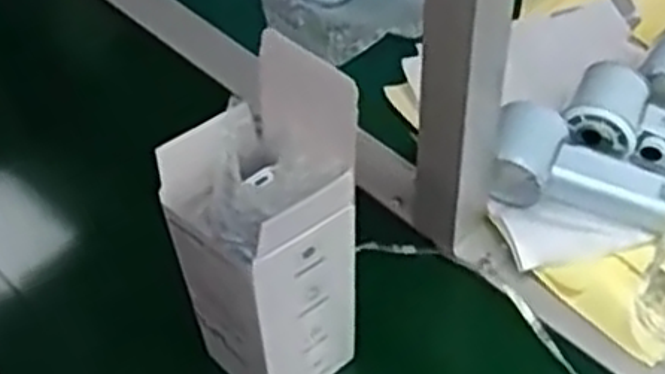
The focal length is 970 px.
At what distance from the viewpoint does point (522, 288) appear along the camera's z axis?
67.3cm

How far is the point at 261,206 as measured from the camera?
0.509 m

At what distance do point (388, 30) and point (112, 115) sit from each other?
0.822 m

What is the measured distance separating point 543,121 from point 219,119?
0.270 m

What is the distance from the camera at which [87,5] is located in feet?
4.271

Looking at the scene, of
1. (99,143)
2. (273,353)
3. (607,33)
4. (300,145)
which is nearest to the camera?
(300,145)

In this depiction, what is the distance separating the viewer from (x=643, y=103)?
705 millimetres

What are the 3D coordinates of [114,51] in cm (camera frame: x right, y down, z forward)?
(-31.3, -19.4, 138.5)

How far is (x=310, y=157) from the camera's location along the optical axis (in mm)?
504

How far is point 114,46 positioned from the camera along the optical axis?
1378 millimetres

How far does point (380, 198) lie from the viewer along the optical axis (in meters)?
0.720

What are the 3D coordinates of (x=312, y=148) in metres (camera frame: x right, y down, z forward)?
(-0.010, -0.020, 0.502)

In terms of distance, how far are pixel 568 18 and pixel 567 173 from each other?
0.647 ft

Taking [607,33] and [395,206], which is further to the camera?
[607,33]

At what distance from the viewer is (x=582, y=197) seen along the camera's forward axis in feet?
2.255

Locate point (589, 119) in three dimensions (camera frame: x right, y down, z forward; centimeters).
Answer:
(18.6, -4.9, 69.8)

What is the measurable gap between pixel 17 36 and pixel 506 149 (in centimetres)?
89.1

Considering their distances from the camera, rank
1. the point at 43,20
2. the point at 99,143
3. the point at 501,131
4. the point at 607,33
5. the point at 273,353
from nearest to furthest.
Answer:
the point at 273,353 → the point at 501,131 → the point at 607,33 → the point at 43,20 → the point at 99,143

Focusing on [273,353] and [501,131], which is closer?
[273,353]

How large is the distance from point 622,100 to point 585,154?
0.049 m

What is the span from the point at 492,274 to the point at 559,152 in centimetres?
10.2

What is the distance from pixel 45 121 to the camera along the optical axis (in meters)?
1.530
